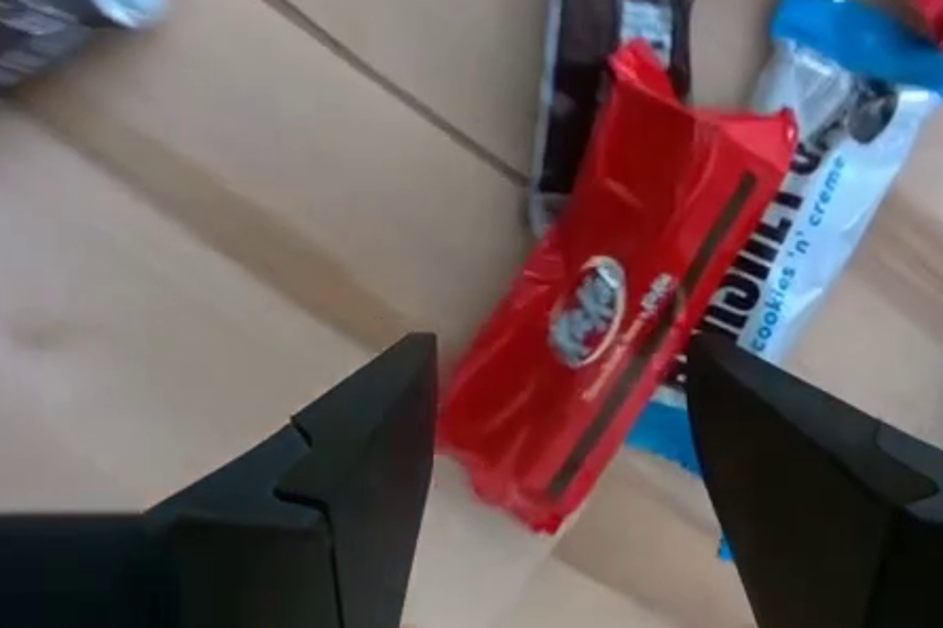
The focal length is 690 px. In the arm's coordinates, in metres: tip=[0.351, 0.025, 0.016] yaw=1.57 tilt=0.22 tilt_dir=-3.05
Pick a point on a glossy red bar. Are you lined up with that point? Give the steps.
Glossy red bar: pixel (614, 311)
Going straight down, the gripper lands at: (578, 359)
Error right in the image ≈ 0.006 m
Error up in the image ≈ 0.008 m
Image right, in the arm's axes = (cos(yaw), sin(yaw)) = (cos(1.57), sin(1.57)) = (0.001, 1.000)
Image up, in the arm's axes = (-sin(yaw), cos(yaw)) = (-1.000, 0.001)
Move = error right * image right + error up * image up = 0.006 * (0.001, 1.000) + 0.008 * (-1.000, 0.001) = (-0.008, 0.006) m
New position = tip + move = (0.351, 0.025) + (-0.008, 0.006) = (0.343, 0.031) m
Distance to move = sqrt((-0.008)^2 + 0.006^2) = 0.010 m
Lined up (within 0.02 m)? 0.010 < 0.02, so yes
